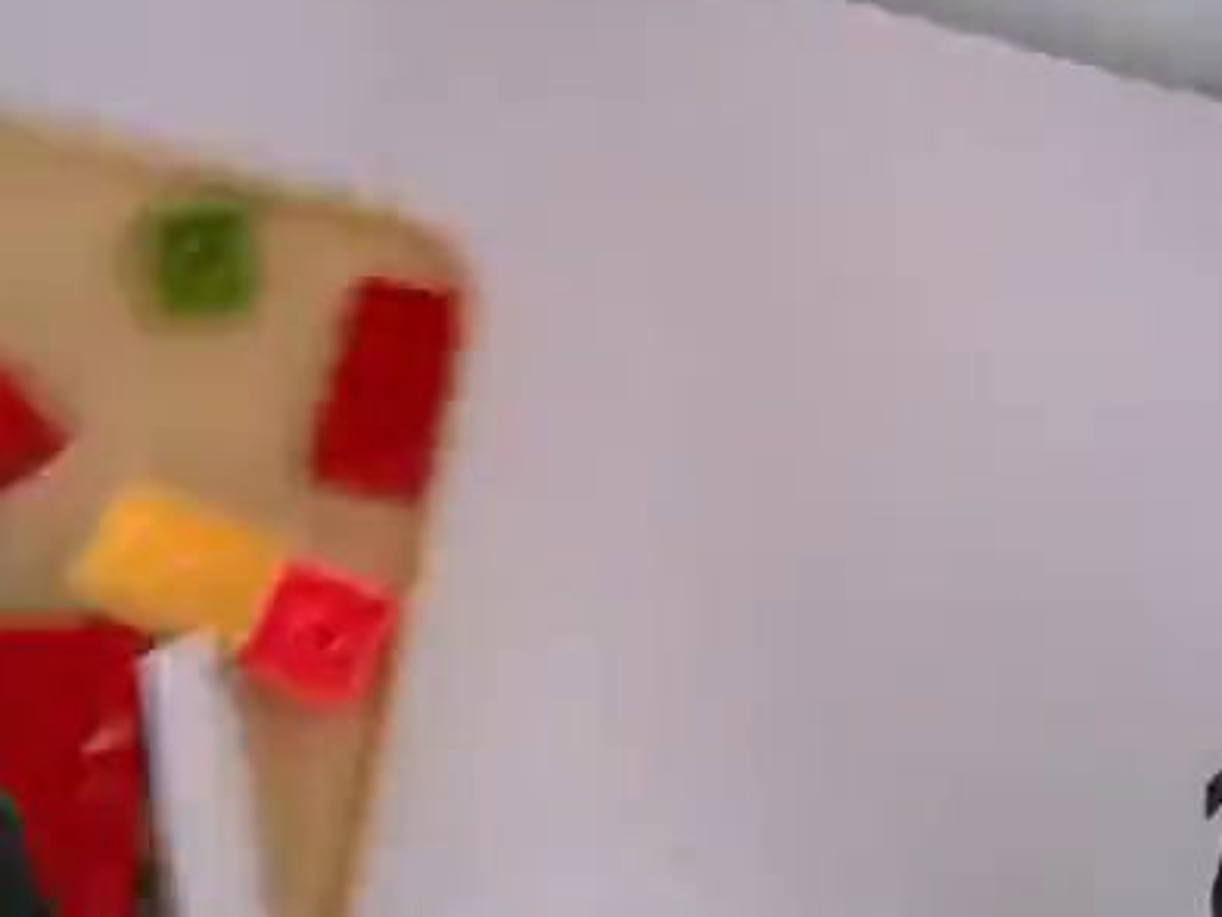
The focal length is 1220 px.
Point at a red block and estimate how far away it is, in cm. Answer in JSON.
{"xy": [393, 368], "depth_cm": 36.0}
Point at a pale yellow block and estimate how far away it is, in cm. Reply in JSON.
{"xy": [166, 564], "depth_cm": 31.8}
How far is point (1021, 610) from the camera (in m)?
0.395
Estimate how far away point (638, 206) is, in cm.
43.6
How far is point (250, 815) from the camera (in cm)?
31.7
